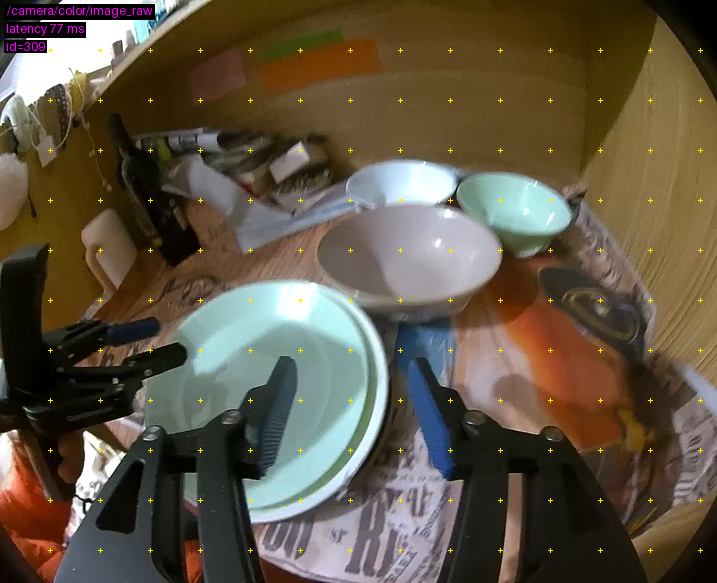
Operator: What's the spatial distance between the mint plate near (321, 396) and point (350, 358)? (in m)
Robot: 0.034
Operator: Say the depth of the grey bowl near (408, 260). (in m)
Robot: 0.285
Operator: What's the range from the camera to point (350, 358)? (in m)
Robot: 0.189
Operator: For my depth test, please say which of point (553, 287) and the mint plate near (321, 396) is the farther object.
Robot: point (553, 287)
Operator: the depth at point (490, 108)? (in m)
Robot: 0.294
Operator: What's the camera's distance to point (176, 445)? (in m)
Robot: 0.063
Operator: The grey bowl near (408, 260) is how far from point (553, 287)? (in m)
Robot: 0.161
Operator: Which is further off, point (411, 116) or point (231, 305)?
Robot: point (411, 116)
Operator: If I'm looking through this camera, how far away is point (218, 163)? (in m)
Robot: 0.363
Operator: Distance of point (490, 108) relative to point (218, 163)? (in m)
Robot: 0.420
